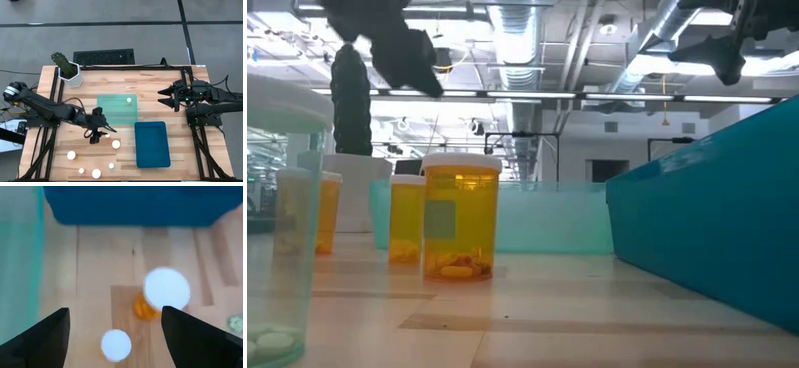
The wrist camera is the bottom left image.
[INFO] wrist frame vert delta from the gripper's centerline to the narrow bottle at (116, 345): 5.9 cm down
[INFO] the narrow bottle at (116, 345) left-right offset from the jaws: 0.7 cm right
